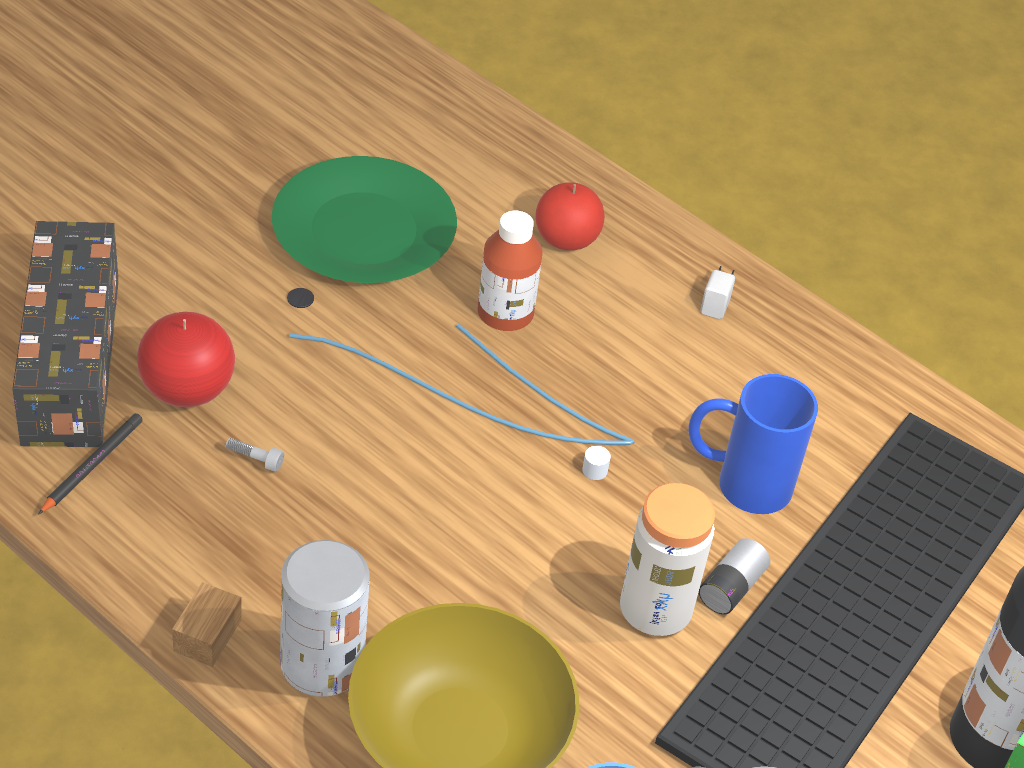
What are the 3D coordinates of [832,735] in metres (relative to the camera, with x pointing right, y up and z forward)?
(0.251, -0.275, 1.581)

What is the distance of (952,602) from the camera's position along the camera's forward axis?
1680 mm

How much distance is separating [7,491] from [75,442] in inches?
2.83

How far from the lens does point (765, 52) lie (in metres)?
3.172

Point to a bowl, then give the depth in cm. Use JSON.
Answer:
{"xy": [463, 691], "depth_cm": 159.0}

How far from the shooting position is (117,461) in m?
1.719

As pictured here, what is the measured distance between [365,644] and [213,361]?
0.286 meters

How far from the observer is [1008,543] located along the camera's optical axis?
5.731ft

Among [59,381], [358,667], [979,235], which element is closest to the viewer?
[358,667]

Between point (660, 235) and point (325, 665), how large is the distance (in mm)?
628

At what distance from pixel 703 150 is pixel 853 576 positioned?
4.622ft

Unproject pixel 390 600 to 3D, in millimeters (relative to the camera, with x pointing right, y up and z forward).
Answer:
(-99, -177, 1647)

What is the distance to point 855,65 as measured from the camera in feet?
10.400

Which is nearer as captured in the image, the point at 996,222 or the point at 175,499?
the point at 175,499

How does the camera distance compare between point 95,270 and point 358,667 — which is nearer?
point 358,667

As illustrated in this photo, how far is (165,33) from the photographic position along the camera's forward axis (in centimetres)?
211.0

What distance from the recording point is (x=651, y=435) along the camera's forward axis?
1.794 meters

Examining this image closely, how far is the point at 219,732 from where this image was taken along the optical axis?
1.573 metres

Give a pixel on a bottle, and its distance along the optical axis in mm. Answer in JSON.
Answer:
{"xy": [510, 274], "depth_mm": 1810}
